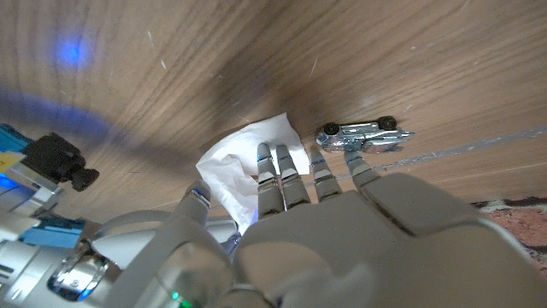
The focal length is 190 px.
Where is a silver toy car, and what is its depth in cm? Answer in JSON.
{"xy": [365, 135], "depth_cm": 16.6}
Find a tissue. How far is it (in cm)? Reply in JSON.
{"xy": [241, 167], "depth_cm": 19.9}
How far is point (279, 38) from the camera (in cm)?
10.6
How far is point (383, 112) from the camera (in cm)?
15.7
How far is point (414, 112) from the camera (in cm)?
15.6
